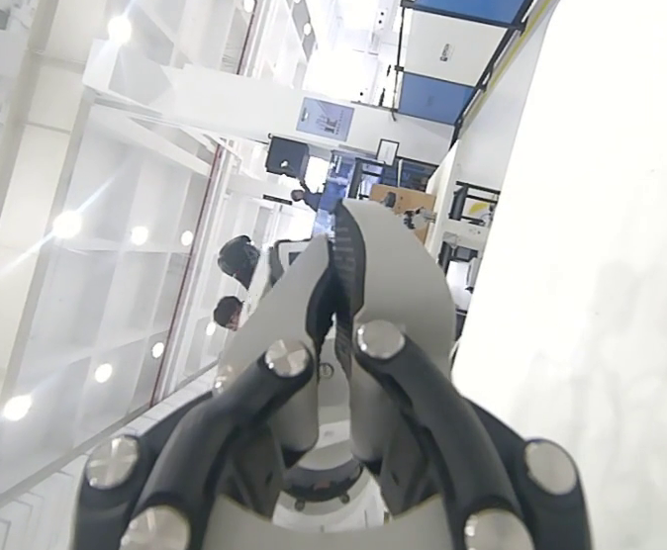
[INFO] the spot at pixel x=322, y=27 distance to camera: 200.5 in
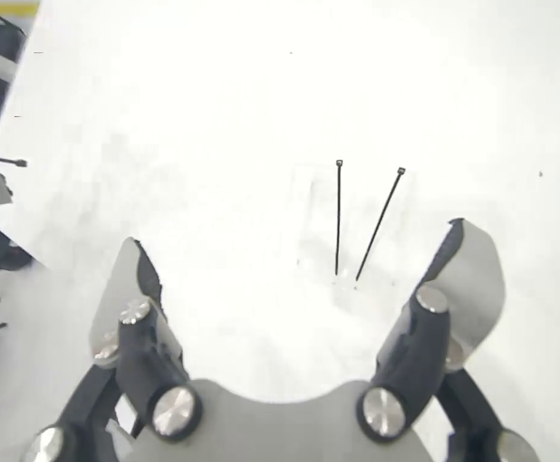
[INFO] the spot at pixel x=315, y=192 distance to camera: 10.0 in
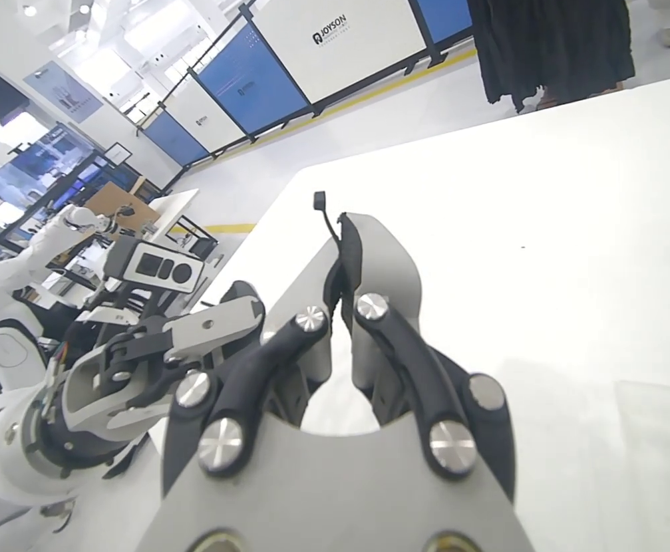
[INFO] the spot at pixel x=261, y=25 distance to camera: 92.6 in
